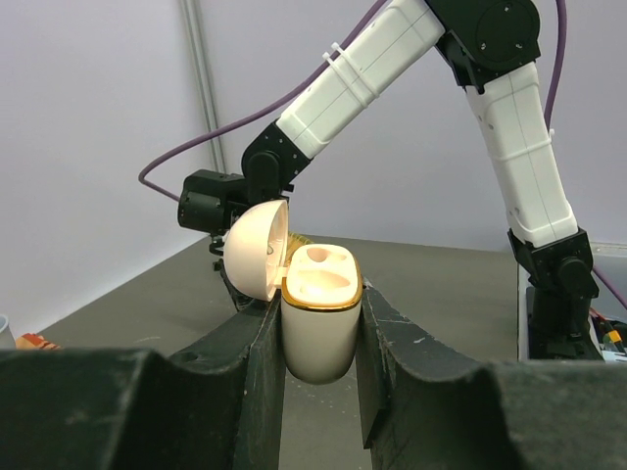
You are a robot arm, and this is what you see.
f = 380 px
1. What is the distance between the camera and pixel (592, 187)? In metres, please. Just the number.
0.69
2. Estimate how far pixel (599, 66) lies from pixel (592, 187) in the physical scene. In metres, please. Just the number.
0.20
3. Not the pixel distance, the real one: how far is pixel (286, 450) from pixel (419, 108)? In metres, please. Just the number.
0.64
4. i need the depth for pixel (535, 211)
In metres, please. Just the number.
0.41
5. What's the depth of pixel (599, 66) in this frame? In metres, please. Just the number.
0.62
